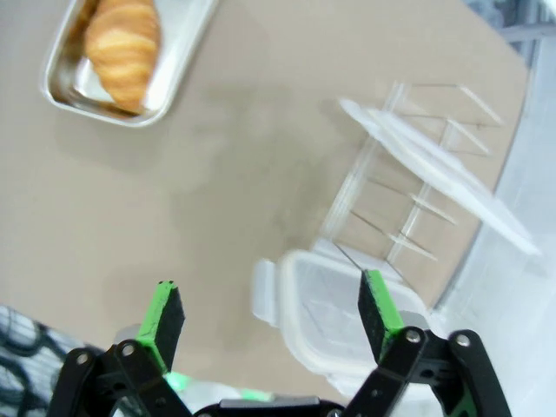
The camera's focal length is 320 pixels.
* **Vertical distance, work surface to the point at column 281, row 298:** 10.0 centimeters
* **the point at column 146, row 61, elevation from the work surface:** 3.1 centimeters
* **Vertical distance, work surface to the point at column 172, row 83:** 0.0 centimeters
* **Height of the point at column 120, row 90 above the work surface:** 3.8 centimeters
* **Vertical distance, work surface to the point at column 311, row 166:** 0.0 centimeters
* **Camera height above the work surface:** 31.5 centimeters
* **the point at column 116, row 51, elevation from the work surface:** 4.8 centimeters
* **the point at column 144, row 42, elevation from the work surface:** 3.7 centimeters
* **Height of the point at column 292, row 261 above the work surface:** 5.4 centimeters
